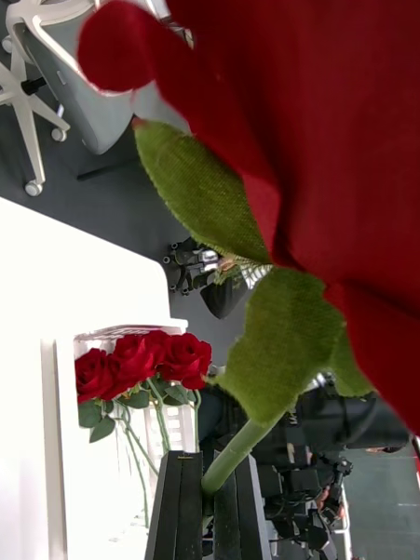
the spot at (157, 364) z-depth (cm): 60
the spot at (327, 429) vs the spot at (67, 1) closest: spot at (327, 429)
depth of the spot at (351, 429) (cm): 40
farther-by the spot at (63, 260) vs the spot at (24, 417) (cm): 13
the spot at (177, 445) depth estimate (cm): 73
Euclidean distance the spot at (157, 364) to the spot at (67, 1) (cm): 109
